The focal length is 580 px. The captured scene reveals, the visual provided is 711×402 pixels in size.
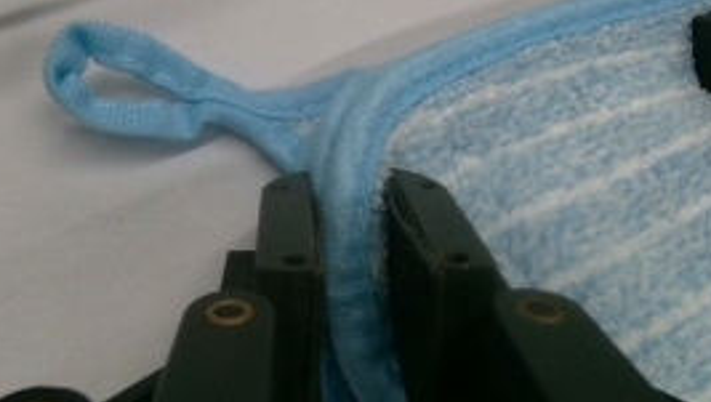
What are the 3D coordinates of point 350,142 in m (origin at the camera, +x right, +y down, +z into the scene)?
(-0.001, -0.010, 0.099)

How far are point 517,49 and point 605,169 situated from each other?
0.030 m

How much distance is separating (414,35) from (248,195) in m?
0.064

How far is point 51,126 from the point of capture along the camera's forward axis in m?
0.103

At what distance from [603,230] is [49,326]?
9.9 centimetres

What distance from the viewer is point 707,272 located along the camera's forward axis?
0.114 meters

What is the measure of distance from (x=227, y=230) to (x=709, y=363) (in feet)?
0.293

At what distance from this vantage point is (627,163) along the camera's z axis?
120 mm

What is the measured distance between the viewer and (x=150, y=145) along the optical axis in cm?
10.5

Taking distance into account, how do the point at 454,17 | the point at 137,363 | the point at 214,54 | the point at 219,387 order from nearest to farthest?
the point at 219,387, the point at 137,363, the point at 214,54, the point at 454,17

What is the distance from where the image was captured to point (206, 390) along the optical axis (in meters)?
0.054

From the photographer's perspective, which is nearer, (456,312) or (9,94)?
(456,312)

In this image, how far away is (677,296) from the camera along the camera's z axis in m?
0.111

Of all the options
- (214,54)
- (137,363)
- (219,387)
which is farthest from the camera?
(214,54)

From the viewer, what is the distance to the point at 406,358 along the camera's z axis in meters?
0.083

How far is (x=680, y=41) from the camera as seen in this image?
0.144 meters

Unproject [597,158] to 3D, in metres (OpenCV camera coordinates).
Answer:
(0.046, -0.008, 0.117)

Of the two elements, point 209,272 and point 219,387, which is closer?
point 219,387

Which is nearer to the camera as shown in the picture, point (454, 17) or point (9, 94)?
point (9, 94)

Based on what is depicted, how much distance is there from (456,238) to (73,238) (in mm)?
66

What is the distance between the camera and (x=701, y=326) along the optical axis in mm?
111

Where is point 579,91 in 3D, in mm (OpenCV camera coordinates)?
(46, -23, 125)
